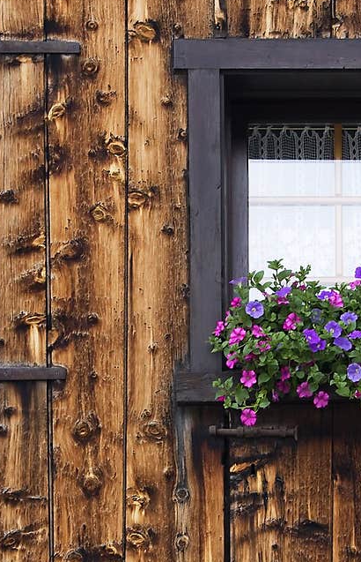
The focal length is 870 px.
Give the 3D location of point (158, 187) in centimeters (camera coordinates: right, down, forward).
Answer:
(-7, -28, 263)

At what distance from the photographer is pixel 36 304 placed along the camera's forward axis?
8.55 feet

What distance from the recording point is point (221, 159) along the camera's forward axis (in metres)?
2.64

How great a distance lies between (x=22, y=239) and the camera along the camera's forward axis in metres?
2.62

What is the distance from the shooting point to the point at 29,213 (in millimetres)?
2629

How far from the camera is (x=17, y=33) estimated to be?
2685 millimetres

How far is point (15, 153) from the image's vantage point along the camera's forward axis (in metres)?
2.65

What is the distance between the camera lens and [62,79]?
267 centimetres

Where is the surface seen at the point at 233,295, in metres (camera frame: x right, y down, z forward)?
(0.16, 0.04, 2.64)

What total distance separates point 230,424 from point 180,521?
324 millimetres

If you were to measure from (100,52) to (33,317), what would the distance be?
0.82m

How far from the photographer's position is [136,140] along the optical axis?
8.70ft

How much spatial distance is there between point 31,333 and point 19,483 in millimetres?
445

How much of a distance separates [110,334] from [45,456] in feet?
1.34

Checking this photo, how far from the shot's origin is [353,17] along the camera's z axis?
8.77ft

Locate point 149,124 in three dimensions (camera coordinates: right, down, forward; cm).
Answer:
(-9, -46, 265)

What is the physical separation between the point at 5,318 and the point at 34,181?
0.42m

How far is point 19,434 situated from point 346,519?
1.01m
